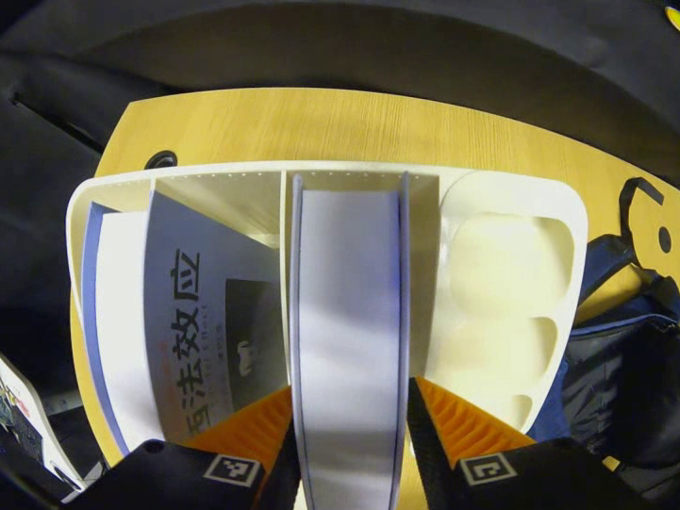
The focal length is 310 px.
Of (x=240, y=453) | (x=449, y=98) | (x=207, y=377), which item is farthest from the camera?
(x=449, y=98)

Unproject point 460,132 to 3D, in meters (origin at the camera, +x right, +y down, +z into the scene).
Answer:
(0.156, -0.185, 0.341)

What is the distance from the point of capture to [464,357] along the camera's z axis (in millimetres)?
153

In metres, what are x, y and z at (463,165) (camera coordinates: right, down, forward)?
(0.152, -0.128, 0.336)

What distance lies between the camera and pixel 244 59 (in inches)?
11.60

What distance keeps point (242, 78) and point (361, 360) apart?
0.433 meters

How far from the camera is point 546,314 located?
0.469ft

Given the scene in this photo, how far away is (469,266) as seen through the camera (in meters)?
0.147

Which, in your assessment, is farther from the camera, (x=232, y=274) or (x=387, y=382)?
(x=232, y=274)

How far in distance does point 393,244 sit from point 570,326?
14.4cm

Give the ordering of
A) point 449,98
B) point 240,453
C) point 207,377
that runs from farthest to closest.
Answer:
point 449,98 > point 207,377 > point 240,453

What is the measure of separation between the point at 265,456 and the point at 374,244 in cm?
8.8

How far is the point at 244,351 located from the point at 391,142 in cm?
30.8

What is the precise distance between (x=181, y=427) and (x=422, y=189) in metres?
0.172

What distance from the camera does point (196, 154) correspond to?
34.2 cm

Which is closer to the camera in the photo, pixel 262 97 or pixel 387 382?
pixel 387 382

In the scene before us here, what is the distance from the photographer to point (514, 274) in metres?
0.148

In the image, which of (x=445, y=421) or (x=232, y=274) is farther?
(x=232, y=274)

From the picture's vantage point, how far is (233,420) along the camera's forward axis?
0.096m

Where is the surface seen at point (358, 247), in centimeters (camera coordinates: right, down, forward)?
(0.6, -0.3, 9.8)

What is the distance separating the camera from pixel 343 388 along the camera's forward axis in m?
0.091

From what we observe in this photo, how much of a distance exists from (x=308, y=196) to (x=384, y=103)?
33.1 cm

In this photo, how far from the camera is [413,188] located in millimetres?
155
